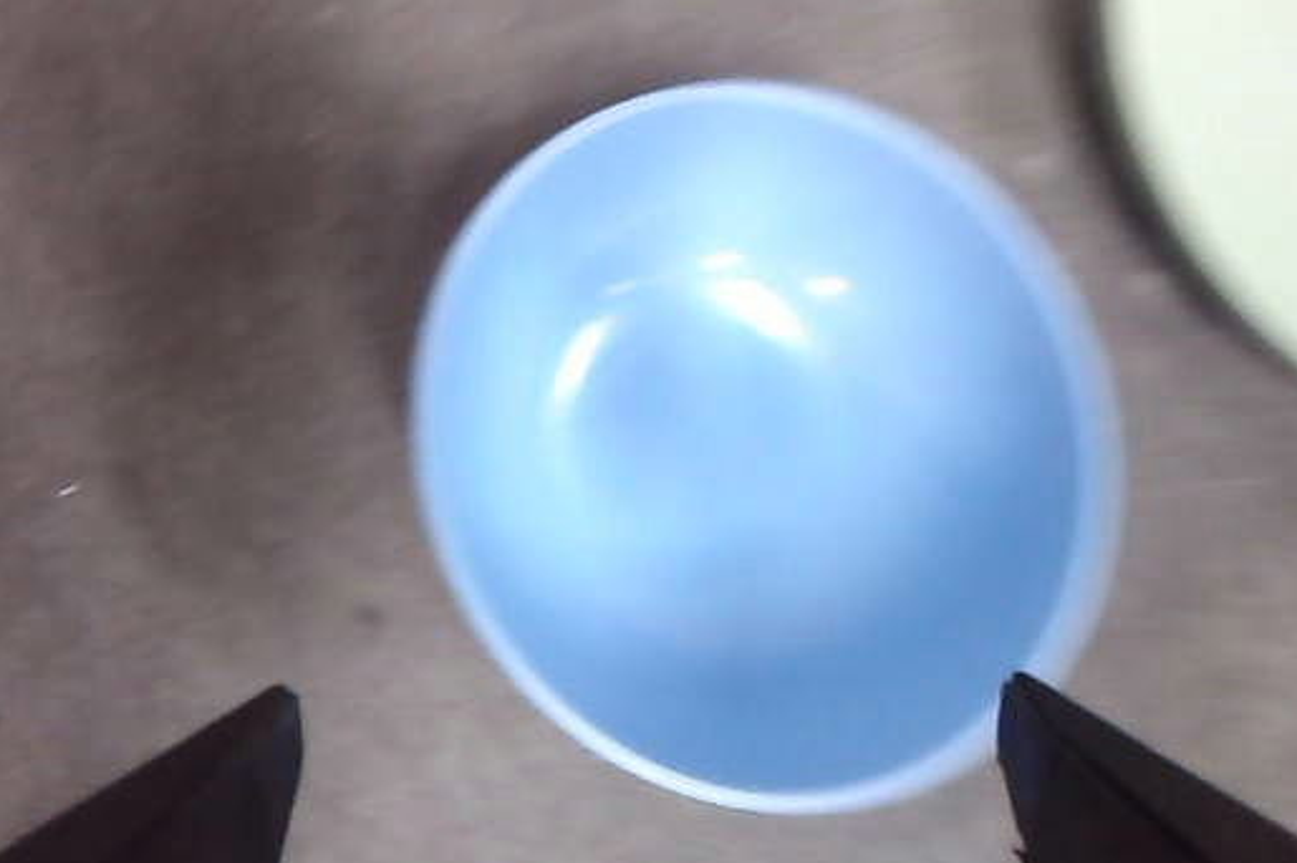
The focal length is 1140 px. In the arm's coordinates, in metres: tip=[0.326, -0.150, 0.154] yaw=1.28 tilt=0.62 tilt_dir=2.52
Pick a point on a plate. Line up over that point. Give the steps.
Plate: pixel (1293, 109)
Going straight down, the gripper lands at: (561, 706)
Error right in the picture ≈ 0.213 m
Error up in the picture ≈ 0.163 m
Picture right, in the arm's axes = (cos(yaw), sin(yaw)) = (cos(1.28), sin(1.28)) = (0.287, 0.958)
Picture up, in the arm's axes = (-sin(yaw), cos(yaw)) = (-0.958, 0.287)
Move = error right · picture right + error up · picture up = 0.213 · (0.287, 0.958) + 0.163 · (-0.958, 0.287) = (-0.095, 0.251) m
Target = tip + move = (0.326, -0.150) + (-0.095, 0.251) = (0.231, 0.101) m
Distance to move = √((-0.095)² + 0.251²) = 0.268 m
Lined up already (within 0.02 m)? 0.268 ≥ 0.02, so no
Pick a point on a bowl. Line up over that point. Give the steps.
Bowl: pixel (768, 440)
Going straight down, the gripper lands at: (561, 706)
Error right in the picture ≈ 0.054 m
Error up in the picture ≈ 0.059 m
Picture right, in the arm's axes = (cos(yaw), sin(yaw)) = (cos(1.28), sin(1.28)) = (0.287, 0.958)
Picture up, in the arm's axes = (-sin(yaw), cos(yaw)) = (-0.958, 0.287)
Move = error right · picture right + error up · picture up = 0.054 · (0.287, 0.958) + 0.059 · (-0.958, 0.287) = (-0.041, 0.069) m
Target = tip + move = (0.326, -0.150) + (-0.041, 0.069) = (0.285, -0.081) m
Distance to move = √((-0.041)² + 0.069²) = 0.080 m
Lined up already (within 0.02 m)? 0.080 ≥ 0.02, so no
